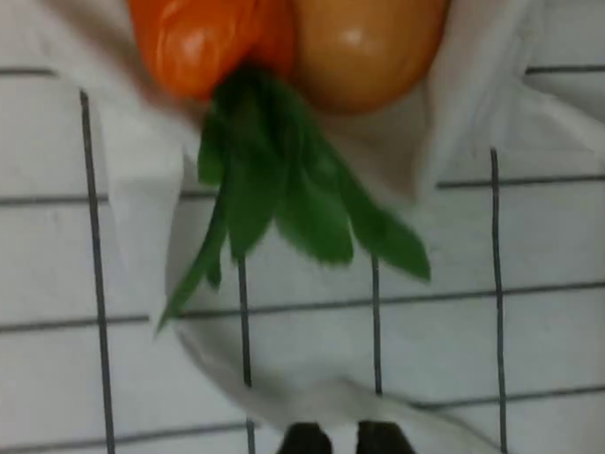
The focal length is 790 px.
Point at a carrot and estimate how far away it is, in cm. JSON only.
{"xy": [210, 8], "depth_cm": 18.5}
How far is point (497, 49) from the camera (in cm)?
21.1
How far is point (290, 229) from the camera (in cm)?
20.2
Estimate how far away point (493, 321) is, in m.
0.297
